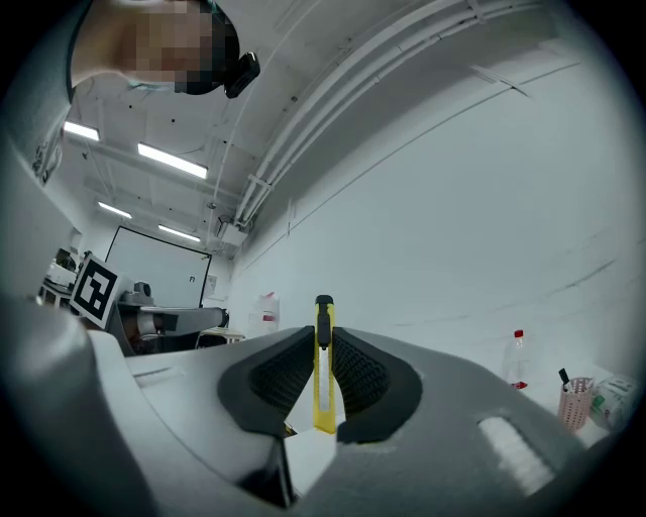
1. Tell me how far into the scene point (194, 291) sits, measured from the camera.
50.4 inches from the camera.
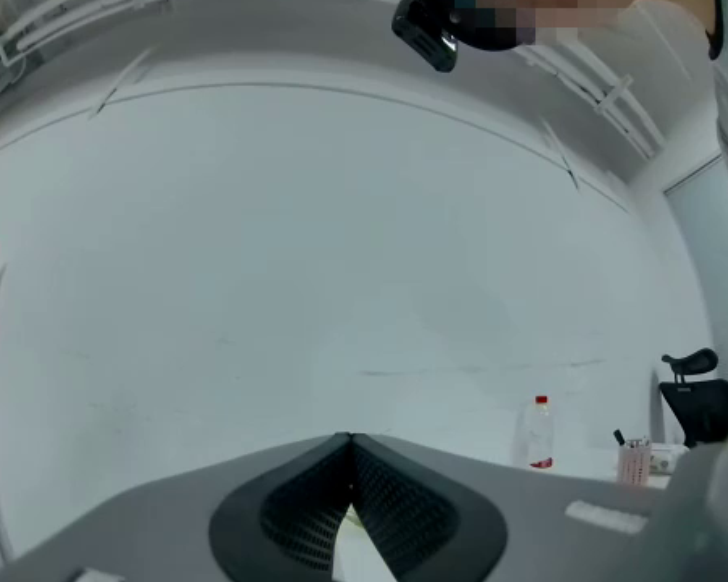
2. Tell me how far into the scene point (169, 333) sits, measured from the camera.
17.2 inches from the camera.
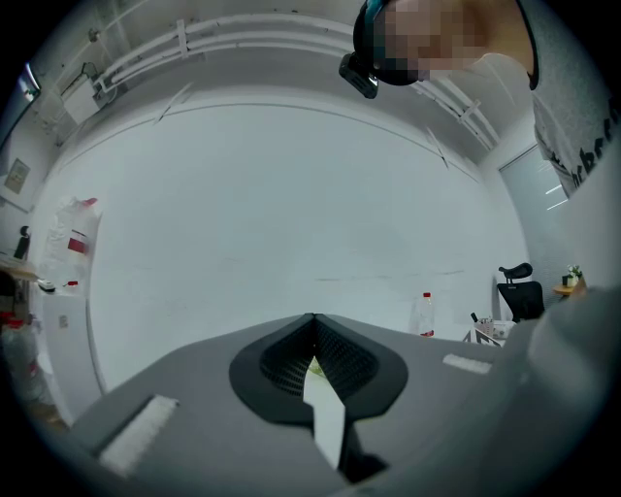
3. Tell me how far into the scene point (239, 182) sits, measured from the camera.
21.7 inches from the camera.
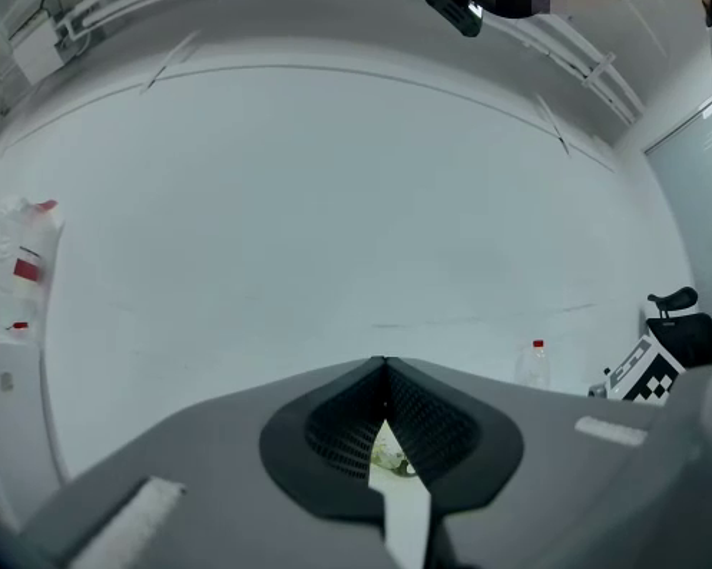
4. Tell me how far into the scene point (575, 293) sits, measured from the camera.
24.8 inches from the camera.
